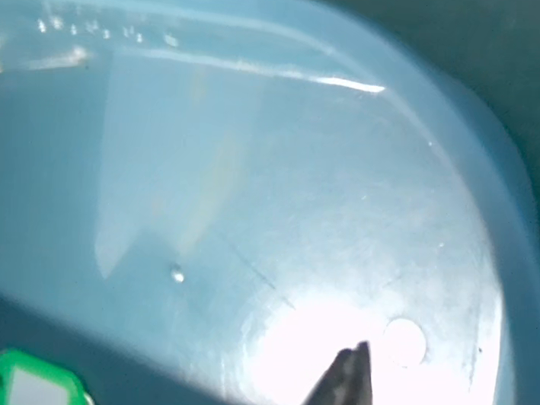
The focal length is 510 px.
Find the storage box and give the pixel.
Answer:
(519, 231)

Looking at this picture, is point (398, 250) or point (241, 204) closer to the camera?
point (398, 250)

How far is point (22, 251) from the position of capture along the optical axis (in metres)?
0.218

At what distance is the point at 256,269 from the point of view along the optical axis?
6.50 inches

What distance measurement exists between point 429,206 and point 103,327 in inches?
4.76

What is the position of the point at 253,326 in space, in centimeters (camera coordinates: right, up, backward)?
(-0.2, -3.3, -17.0)

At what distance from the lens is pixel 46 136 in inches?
7.98

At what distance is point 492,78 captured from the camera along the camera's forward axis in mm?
115

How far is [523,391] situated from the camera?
68 mm

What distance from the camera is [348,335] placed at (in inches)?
5.96

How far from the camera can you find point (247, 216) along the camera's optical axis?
16.3 cm

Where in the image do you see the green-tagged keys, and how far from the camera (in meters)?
(38,390), 0.220 meters

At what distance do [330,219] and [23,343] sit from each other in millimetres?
128

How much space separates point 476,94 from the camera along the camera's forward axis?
0.118m

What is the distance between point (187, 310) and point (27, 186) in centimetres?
7.3

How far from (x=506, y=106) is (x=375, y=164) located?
0.124ft

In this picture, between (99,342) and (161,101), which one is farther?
(99,342)

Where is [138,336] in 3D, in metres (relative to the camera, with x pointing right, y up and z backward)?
(-0.037, -0.037, -0.195)
